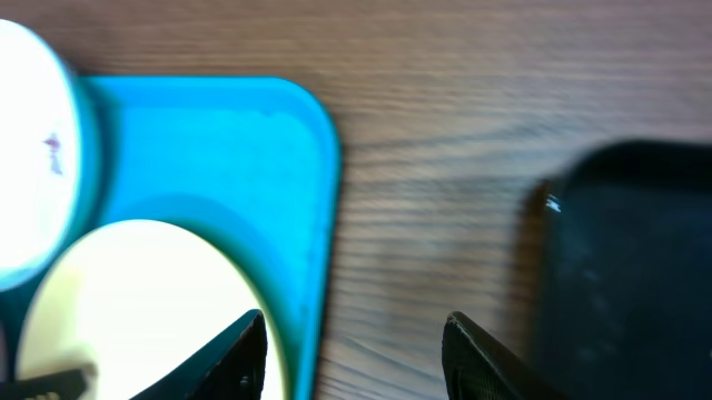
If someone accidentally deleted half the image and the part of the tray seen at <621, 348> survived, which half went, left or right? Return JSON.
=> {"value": "left"}
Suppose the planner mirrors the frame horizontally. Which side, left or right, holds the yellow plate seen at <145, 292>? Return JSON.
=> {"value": "right"}
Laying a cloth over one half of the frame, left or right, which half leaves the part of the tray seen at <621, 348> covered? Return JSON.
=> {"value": "right"}
